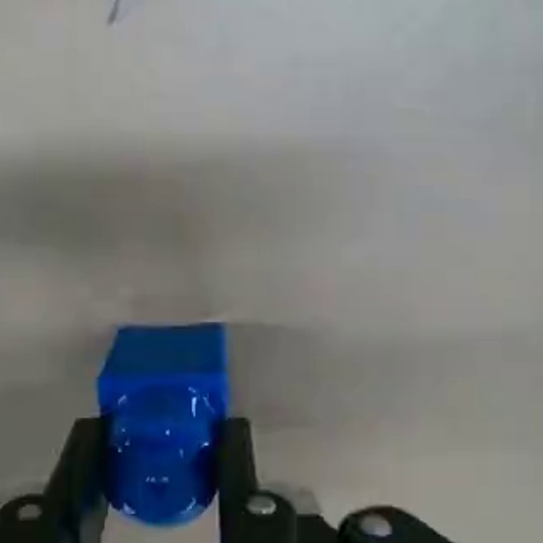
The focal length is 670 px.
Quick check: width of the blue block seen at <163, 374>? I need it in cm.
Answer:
Around 2.4 cm
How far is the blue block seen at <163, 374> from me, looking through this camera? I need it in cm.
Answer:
Around 15.5 cm
